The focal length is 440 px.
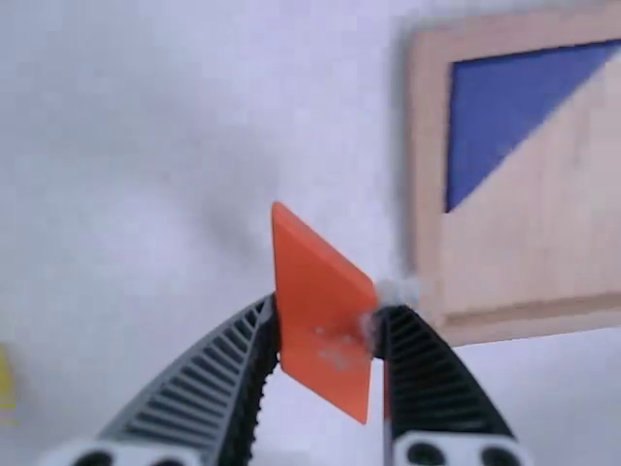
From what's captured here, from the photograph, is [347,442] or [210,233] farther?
[347,442]

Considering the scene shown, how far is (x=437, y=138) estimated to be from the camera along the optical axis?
0.455 ft

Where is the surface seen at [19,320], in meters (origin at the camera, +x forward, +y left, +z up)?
(0.190, 0.126, -0.038)

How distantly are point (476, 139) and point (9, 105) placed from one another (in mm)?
149

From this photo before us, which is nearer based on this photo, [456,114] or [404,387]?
[404,387]

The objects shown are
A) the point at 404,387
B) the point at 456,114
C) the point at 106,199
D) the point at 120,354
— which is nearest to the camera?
the point at 404,387

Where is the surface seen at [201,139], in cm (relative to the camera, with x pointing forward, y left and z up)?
(14.6, 3.6, 3.1)

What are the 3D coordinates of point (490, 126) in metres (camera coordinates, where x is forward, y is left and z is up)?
(0.135, -0.055, 0.033)

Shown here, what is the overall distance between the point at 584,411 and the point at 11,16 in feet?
0.921

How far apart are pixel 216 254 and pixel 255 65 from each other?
7.2cm

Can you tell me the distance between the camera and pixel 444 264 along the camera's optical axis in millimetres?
169

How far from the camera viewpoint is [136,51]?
13.2 centimetres

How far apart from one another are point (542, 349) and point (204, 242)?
0.153m

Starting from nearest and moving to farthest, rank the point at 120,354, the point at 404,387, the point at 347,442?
1. the point at 404,387
2. the point at 120,354
3. the point at 347,442

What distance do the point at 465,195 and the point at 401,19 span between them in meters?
0.060

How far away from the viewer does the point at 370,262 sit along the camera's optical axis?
0.171 meters

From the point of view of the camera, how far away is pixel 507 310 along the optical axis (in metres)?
0.178

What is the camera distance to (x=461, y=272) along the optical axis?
17.2 centimetres

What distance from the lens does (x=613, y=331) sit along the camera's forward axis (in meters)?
0.188

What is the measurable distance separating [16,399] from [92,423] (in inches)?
1.50

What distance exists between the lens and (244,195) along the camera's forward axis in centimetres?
15.7

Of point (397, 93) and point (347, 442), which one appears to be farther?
point (347, 442)

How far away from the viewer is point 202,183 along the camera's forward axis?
155 millimetres
